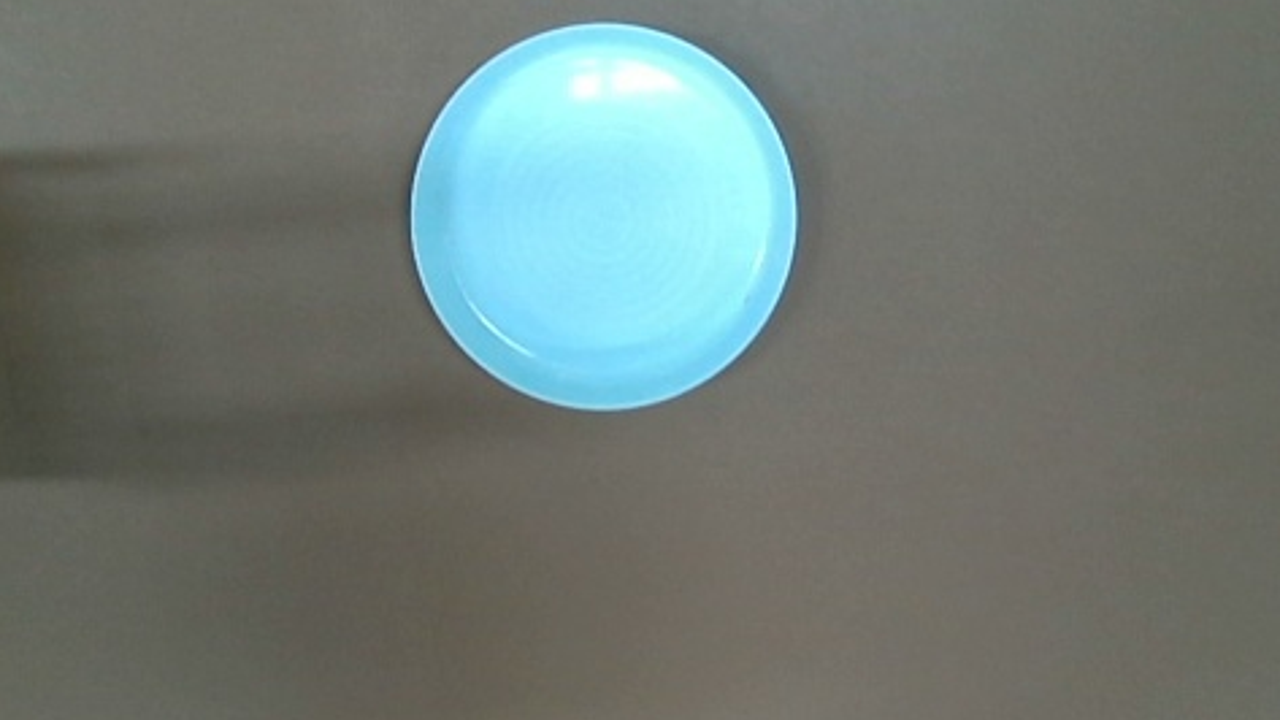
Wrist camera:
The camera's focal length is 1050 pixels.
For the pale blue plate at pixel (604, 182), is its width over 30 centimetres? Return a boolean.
false
